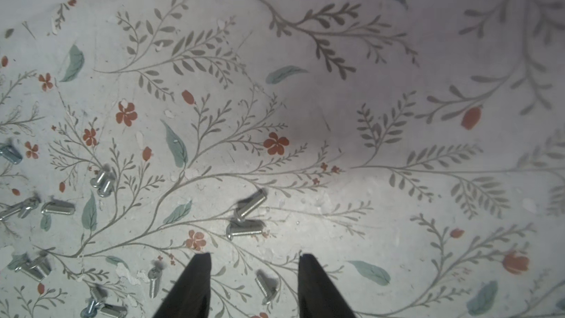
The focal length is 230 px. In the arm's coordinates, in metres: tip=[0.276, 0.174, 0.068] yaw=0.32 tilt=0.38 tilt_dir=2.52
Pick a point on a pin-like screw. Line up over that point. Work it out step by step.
Pin-like screw: at (268, 292)
Where the gripper would land: (275, 203)
Gap right in the image ≈ -0.003 m
Gap up in the image ≈ -0.060 m
Image right, in the arm's axes = (cos(yaw), sin(yaw)) = (cos(0.32), sin(0.32)) = (0.949, 0.315)
Image up, in the arm's axes = (-sin(yaw), cos(yaw)) = (-0.315, 0.949)
Move = gap right · image right + gap up · image up = -0.003 · (0.949, 0.315) + (-0.060) · (-0.315, 0.949) = (0.016, -0.058) m
Target = tip + move = (0.276, 0.174) + (0.016, -0.058) = (0.292, 0.116) m
Length of the move = √(0.016² + (-0.058)²) = 0.060 m
Lined up before the move (within 0.02 m)? 0.060 ≥ 0.02, so no
